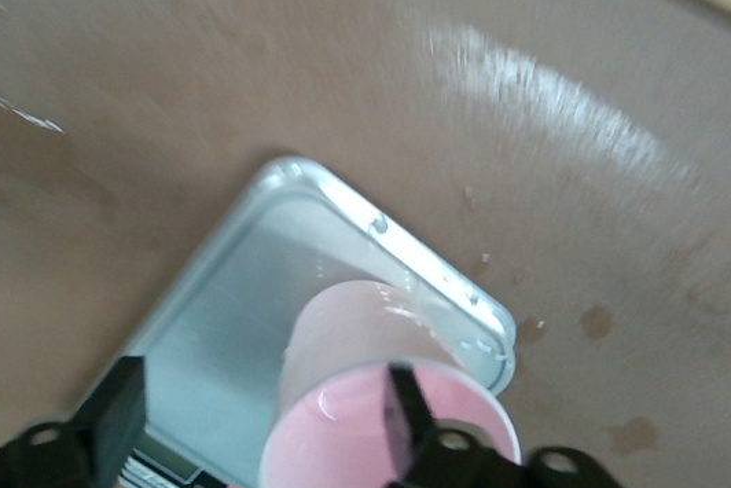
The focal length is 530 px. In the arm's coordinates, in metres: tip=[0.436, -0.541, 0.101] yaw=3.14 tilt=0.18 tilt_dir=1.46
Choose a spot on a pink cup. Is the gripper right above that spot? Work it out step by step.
Pink cup: at (326, 463)
Where the gripper would land: (277, 300)
Gap right in the image ≈ 0.019 m
Gap up in the image ≈ -0.033 m
Image right, in the arm's axes = (cos(yaw), sin(yaw)) = (cos(3.14), sin(3.14)) = (-1.000, 0.002)
Image up, in the arm's axes = (-sin(yaw), cos(yaw)) = (-0.002, -1.000)
Move = gap right * image right + gap up * image up = 0.019 * (-1.000, 0.002) + (-0.033) * (-0.002, -1.000) = (-0.019, 0.033) m
Goal = tip + move = (0.436, -0.541) + (-0.019, 0.033) = (0.417, -0.508) m
Length of the move = sqrt((-0.019)^2 + 0.033^2) = 0.038 m
Lined up (within 0.02 m)? 0.038 >= 0.02, so no
